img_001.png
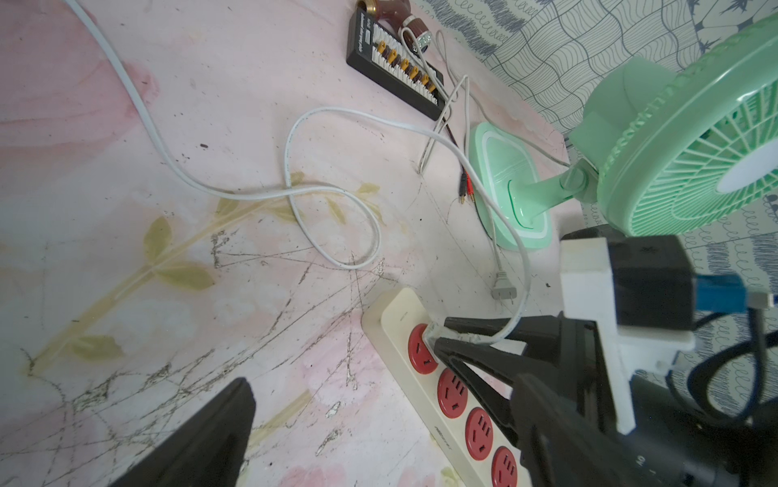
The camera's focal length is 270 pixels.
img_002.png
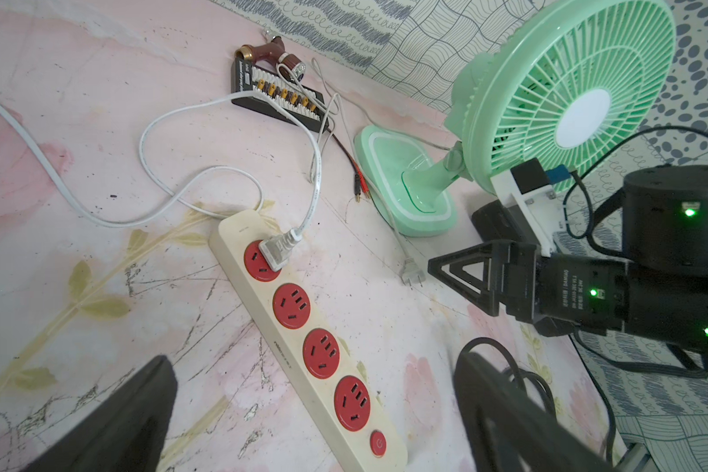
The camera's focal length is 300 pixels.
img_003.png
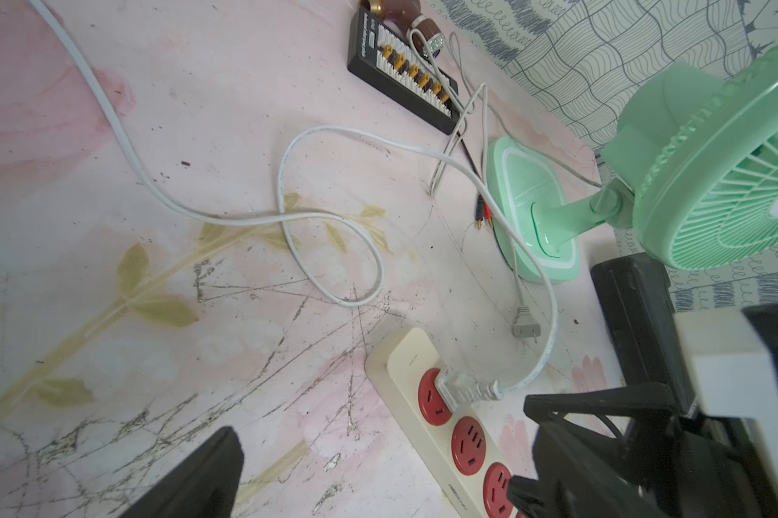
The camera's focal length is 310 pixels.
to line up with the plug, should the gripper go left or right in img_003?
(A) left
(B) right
B
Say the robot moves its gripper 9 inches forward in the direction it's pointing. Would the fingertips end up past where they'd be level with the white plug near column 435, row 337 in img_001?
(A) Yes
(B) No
A
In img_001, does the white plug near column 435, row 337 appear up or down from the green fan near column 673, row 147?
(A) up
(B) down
B
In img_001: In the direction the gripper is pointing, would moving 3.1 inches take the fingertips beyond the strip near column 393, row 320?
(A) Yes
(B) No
B
